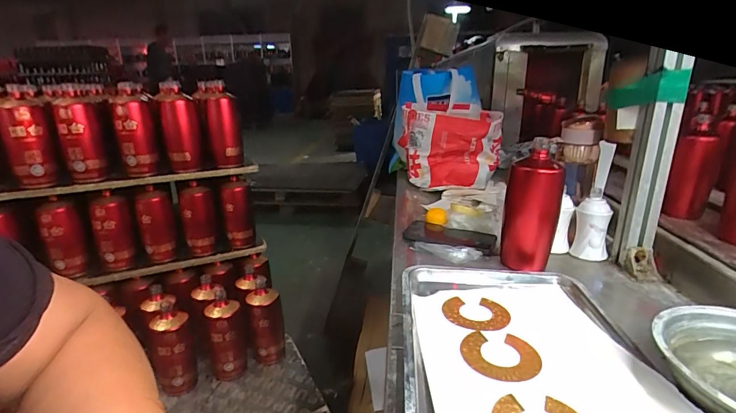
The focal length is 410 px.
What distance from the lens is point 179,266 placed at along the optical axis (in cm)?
108.4

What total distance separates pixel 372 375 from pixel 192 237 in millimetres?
657

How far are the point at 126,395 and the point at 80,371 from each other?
3.6 cm

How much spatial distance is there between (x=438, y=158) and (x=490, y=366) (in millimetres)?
746

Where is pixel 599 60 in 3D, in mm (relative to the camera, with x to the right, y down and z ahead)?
(902, -570, 1584)

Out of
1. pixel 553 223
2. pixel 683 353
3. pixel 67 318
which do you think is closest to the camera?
pixel 67 318

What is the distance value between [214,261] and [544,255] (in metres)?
0.833

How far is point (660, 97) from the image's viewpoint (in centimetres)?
59.6

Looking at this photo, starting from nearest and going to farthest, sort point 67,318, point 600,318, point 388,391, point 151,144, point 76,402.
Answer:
point 76,402 → point 67,318 → point 388,391 → point 600,318 → point 151,144

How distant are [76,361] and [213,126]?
830 millimetres

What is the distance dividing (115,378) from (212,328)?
27.11 inches

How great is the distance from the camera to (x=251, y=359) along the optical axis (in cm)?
100.3

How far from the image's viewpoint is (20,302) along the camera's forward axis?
0.246m

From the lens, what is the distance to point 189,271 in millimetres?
1094

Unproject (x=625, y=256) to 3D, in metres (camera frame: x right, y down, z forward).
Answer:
(0.429, 0.083, 0.671)

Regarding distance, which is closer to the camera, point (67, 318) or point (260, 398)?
point (67, 318)

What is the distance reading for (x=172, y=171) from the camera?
102.2cm

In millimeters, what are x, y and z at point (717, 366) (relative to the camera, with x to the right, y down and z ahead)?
(370, 169, 424)

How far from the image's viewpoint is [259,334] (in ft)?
3.175

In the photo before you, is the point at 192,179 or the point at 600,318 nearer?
the point at 600,318

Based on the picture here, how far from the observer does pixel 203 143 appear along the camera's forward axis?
1.026 meters

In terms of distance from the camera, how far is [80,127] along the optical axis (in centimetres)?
91.2
